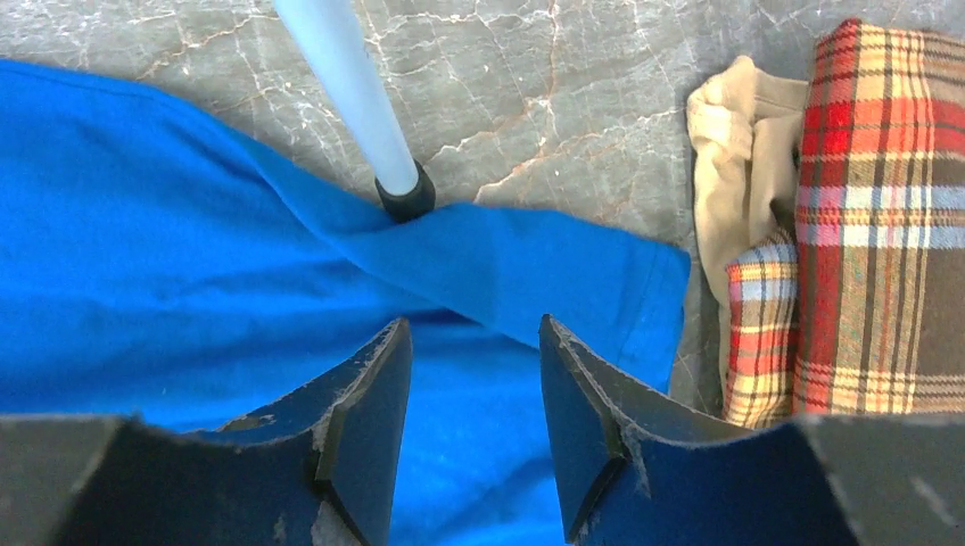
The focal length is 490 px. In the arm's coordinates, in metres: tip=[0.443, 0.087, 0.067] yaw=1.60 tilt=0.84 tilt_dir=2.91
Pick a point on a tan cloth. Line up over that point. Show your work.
Tan cloth: at (745, 107)
Spot straight below the gripper: (446, 309)
Gap right in the image ~ 0.136 m
Gap up in the image ~ 0.084 m
Image right, in the arm's axes = (cos(yaw), sin(yaw)) = (cos(1.60), sin(1.60)) = (-0.029, 1.000)
Image up, in the arm's axes = (-sin(yaw), cos(yaw)) = (-1.000, -0.029)
Move = gap right * image right + gap up * image up = 0.136 * (-0.029, 1.000) + 0.084 * (-1.000, -0.029) = (-0.088, 0.134) m
Goal = tip + move = (0.443, 0.087) + (-0.088, 0.134) = (0.355, 0.221) m
Distance to move = sqrt((-0.088)**2 + 0.134**2) = 0.160 m
Lined up before moving (within 0.02 m)? 0.160 >= 0.02, so no
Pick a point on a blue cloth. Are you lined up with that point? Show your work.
Blue cloth: at (206, 273)
Spot straight below the gripper: (446, 309)
Gap right in the image ~ -0.085 m
Gap up in the image ~ 0.015 m
Image right, in the arm's axes = (cos(yaw), sin(yaw)) = (cos(1.60), sin(1.60)) = (-0.029, 1.000)
Image up, in the arm's axes = (-sin(yaw), cos(yaw)) = (-1.000, -0.029)
Move = gap right * image right + gap up * image up = -0.085 * (-0.029, 1.000) + 0.015 * (-1.000, -0.029) = (-0.013, -0.085) m
Goal = tip + move = (0.443, 0.087) + (-0.013, -0.085) = (0.430, 0.002) m
Distance to move = sqrt((-0.013)**2 + (-0.085)**2) = 0.086 m
Lined up (within 0.02 m)? 0.086 >= 0.02, so no
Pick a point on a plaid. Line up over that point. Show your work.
Plaid: at (879, 216)
Spot straight below the gripper: (446, 309)
Gap right in the image ~ 0.138 m
Gap up in the image ~ 0.034 m
Image right, in the arm's axes = (cos(yaw), sin(yaw)) = (cos(1.60), sin(1.60)) = (-0.029, 1.000)
Image up, in the arm's axes = (-sin(yaw), cos(yaw)) = (-1.000, -0.029)
Move = gap right * image right + gap up * image up = 0.138 * (-0.029, 1.000) + 0.034 * (-1.000, -0.029) = (-0.038, 0.137) m
Goal = tip + move = (0.443, 0.087) + (-0.038, 0.137) = (0.405, 0.224) m
Distance to move = sqrt((-0.038)**2 + 0.137**2) = 0.142 m
Lined up before moving (within 0.02 m)? 0.142 >= 0.02, so no
